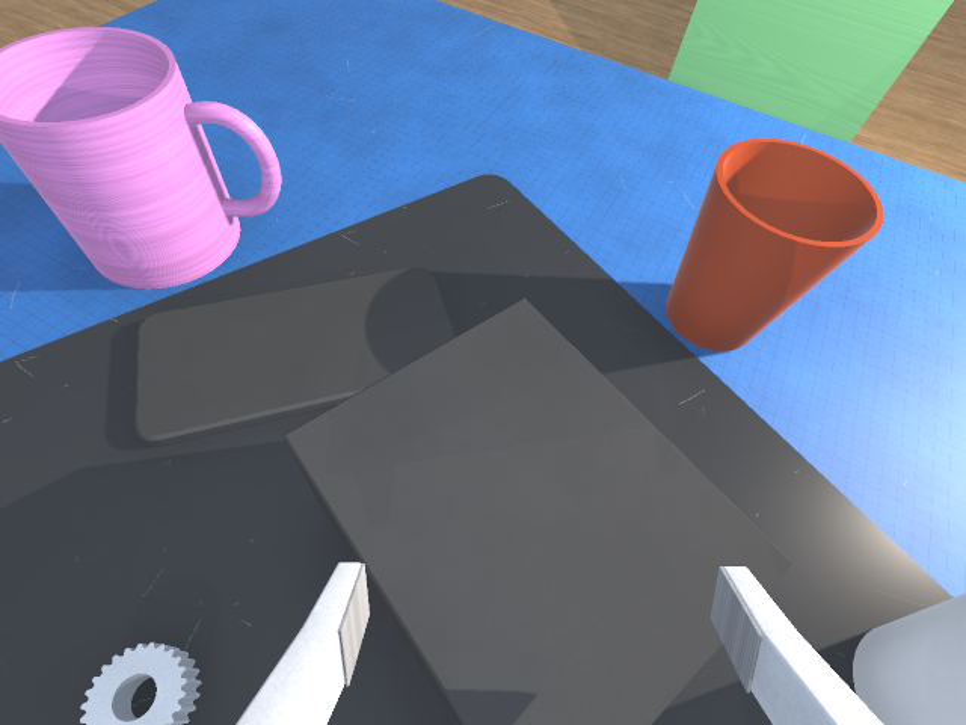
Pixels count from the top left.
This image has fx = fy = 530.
Horizontally, the mug at (126, 159) is offset from the gripper to the left.
Straight-line range from the fingertips to the cup at (756, 257): 19.1 cm.
Compared with the fingertips, the gear sits off to the side by 13.9 cm to the left.
The three-part move needed to put the fingertips on the point at (415, 256) is 6.0 cm to the left, 4.3 cm up and 23.6 cm forward.
For the fingertips to be even with the gear, the arm must advance 4.0 cm.
In the camera picture, the vertical way to aim at the mug at (126, 159) is up.
Relative to where the jaws point in the wrist view, the gear is 7.8 cm down.
Pointing the fingers straight at the point at (565, 272) calls for a shift of 3.4 cm to the right and 3.3 cm up.
